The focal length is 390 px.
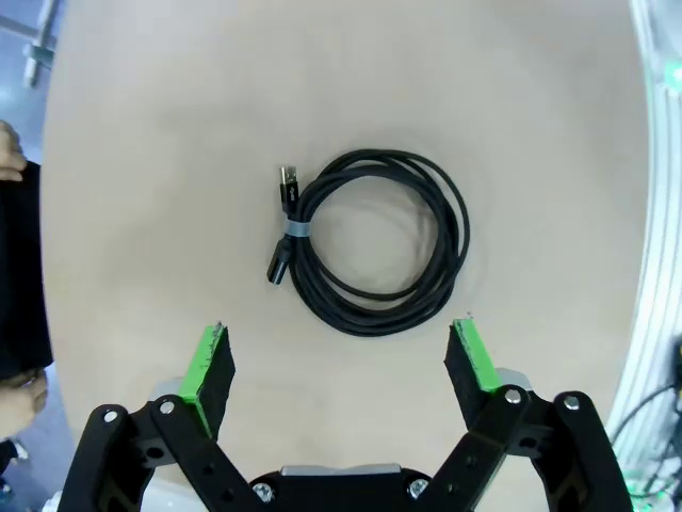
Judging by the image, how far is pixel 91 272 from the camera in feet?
1.062

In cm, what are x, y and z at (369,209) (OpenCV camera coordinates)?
(2.2, -4.0, 29.2)

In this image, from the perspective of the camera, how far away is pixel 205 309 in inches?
12.48

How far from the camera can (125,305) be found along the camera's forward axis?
32.5 centimetres

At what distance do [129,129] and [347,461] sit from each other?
365 millimetres

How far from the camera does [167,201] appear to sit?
30.6cm

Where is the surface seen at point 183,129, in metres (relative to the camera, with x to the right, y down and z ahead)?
(-0.133, -0.112, 0.296)

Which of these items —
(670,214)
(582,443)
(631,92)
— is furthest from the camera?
(670,214)

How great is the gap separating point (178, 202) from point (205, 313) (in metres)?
0.098

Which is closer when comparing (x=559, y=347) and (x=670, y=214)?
(x=559, y=347)

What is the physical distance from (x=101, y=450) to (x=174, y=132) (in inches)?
11.14

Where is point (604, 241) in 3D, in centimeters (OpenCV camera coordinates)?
(22.7, -1.7, 27.8)

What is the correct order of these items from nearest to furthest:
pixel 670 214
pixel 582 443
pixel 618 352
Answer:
pixel 582 443 → pixel 618 352 → pixel 670 214

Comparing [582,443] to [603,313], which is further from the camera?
[603,313]

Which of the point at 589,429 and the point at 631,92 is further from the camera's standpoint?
the point at 631,92

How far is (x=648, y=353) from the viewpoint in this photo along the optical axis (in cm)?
42.7

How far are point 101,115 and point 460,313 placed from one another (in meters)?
0.370

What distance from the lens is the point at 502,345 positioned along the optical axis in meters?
0.299

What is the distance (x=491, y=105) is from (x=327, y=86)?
0.427 ft

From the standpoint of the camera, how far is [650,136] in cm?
27.9

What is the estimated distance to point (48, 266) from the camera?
0.328 meters

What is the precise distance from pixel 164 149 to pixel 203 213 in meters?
0.068

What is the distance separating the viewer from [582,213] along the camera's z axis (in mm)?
277
